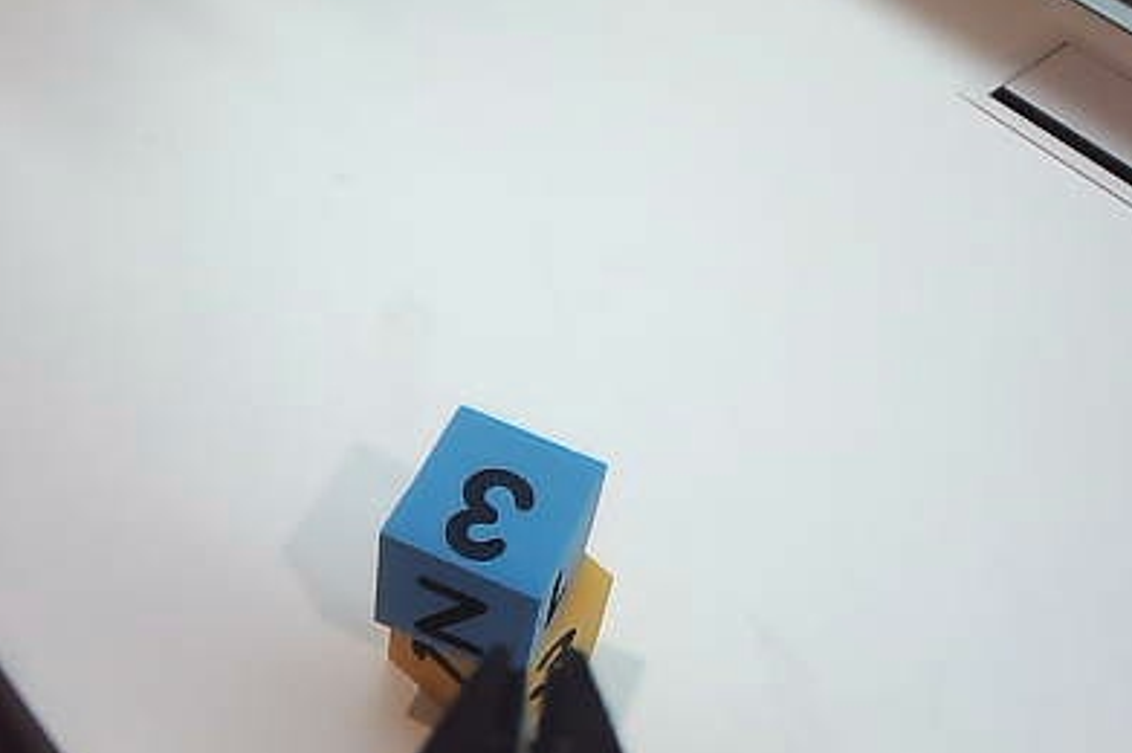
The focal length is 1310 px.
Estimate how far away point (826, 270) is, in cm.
62.1
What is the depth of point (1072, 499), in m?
0.547
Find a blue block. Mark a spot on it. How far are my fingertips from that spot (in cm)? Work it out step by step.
Where the fingertips would meet: pixel (539, 705), depth: about 9.6 cm
Blue block: pixel (493, 516), depth: about 37.7 cm
Ahead = object depth - fingertip depth = 37.7 - 9.6 = 28.1 cm
Right of the fingertips: about -3.9 cm
Down from the fingertips: about 5.6 cm
Straight-line distance = sqrt(ahead^2 + right^2 + down^2) = sqrt(28.1^2 + (-3.9)^2 + 5.6^2) = 28.9 cm
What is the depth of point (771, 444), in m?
0.539
